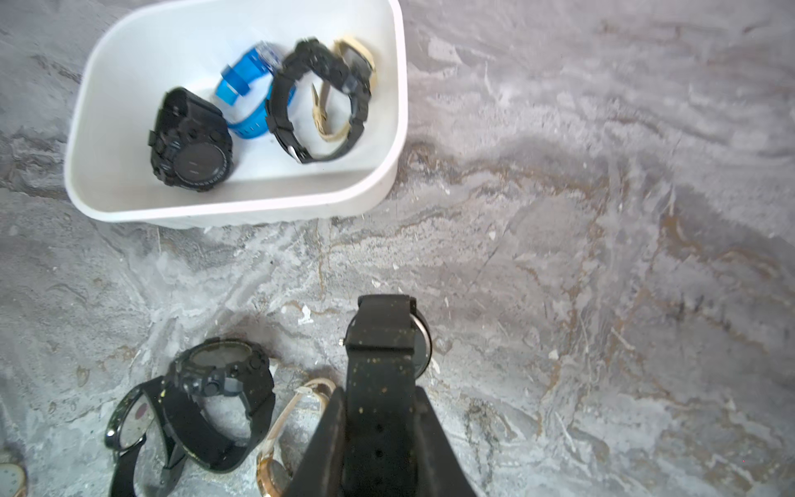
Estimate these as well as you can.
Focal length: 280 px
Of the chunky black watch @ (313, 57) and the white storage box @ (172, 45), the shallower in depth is the chunky black watch.
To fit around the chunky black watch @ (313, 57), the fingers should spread 7.8 centimeters.
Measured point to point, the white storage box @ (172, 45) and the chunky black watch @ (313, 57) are 15.1 centimeters apart.
